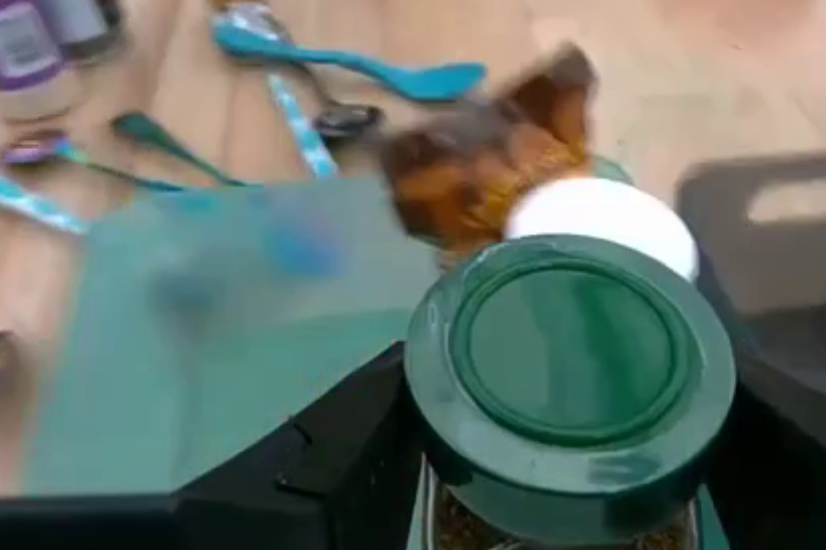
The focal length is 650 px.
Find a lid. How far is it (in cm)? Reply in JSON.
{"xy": [583, 207], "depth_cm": 16.3}
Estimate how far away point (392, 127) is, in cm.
36.5
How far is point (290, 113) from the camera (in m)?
0.360
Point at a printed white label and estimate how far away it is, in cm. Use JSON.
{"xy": [9, 29], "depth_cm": 32.5}
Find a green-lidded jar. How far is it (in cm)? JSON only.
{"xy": [571, 358], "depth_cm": 8.5}
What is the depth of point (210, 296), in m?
0.278
